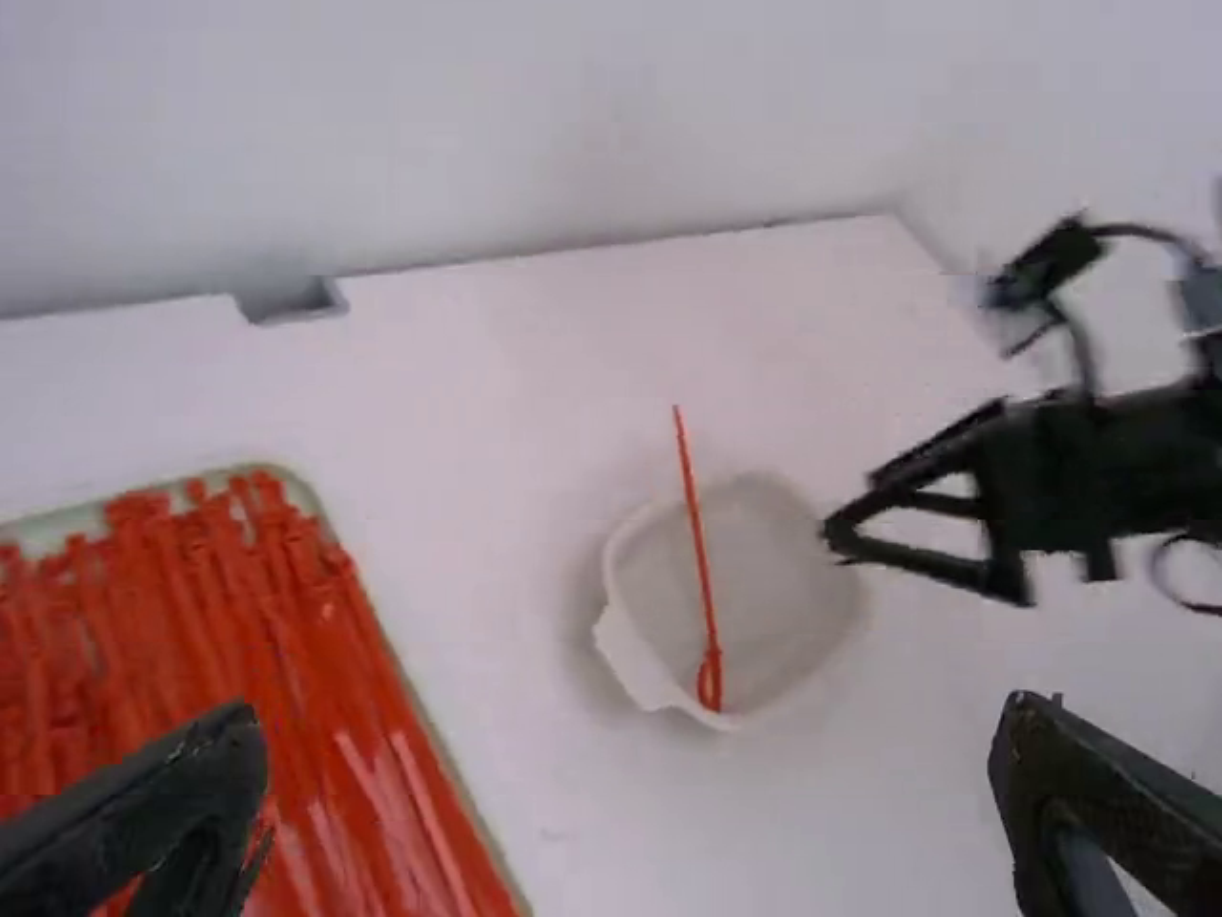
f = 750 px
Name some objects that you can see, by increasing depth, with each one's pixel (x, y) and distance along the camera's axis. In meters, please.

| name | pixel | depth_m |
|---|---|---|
| red plastic stick | [709, 679] | 0.453 |
| white bowl | [785, 610] | 0.512 |

